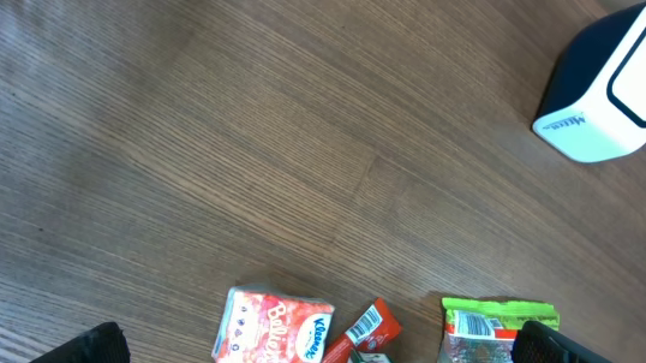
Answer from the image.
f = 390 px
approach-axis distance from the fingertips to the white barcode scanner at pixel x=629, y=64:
272 millimeters
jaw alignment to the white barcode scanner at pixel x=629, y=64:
right 258 millimeters and up 36 millimeters
